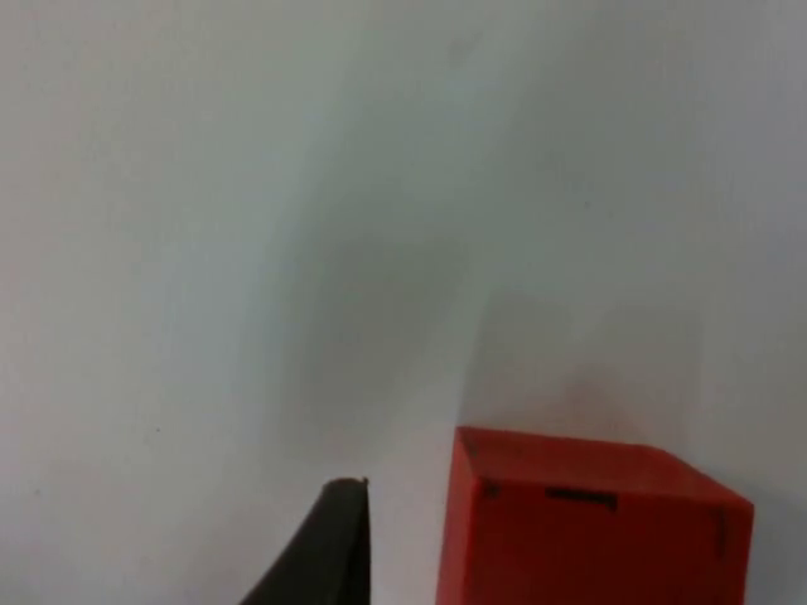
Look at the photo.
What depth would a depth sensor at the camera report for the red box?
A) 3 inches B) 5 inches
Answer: B
